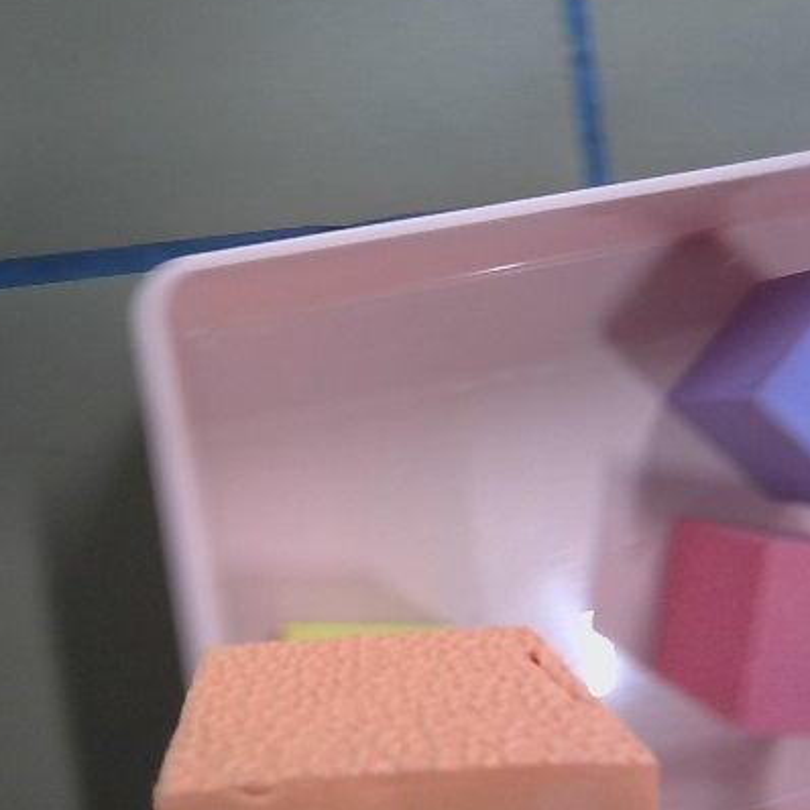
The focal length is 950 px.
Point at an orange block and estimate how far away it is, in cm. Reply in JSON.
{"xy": [436, 754], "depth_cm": 11.1}
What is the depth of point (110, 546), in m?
0.335
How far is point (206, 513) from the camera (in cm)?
34.0
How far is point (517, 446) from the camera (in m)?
0.357
